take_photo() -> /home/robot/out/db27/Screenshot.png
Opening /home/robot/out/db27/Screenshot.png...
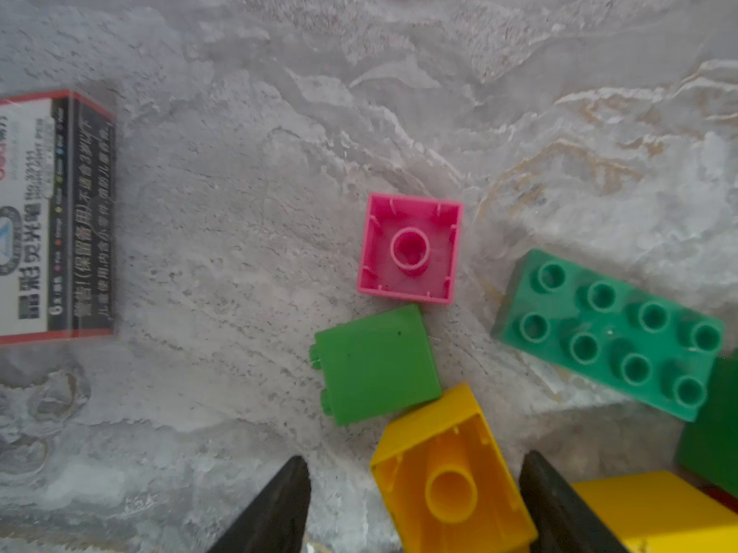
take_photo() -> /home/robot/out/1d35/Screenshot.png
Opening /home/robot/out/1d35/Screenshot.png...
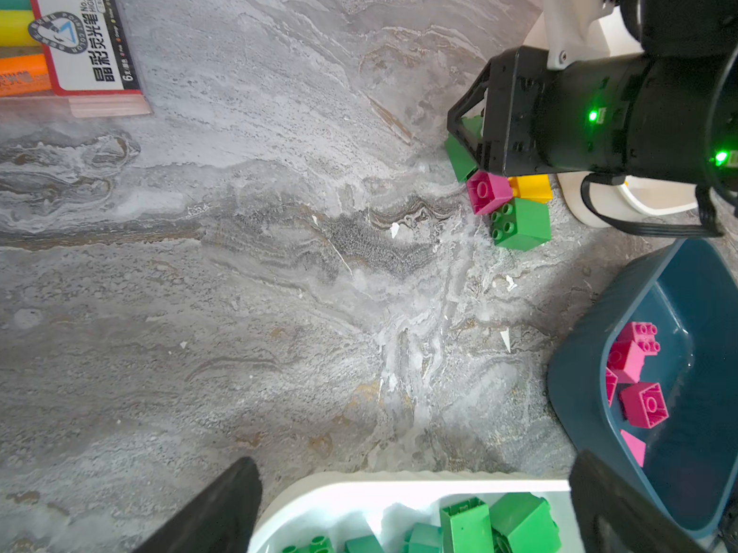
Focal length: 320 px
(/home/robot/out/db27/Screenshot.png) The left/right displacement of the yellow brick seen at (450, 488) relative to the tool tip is 1.0 centimeters to the right.
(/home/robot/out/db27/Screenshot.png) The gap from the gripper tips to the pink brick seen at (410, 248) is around 6.7 centimeters.
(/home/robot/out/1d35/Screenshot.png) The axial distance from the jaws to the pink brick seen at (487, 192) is 22.2 centimeters.
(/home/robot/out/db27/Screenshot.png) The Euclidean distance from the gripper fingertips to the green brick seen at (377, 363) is 3.4 centimeters.
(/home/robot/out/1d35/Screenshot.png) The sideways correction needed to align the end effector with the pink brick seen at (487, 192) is 6.8 centimeters to the right.
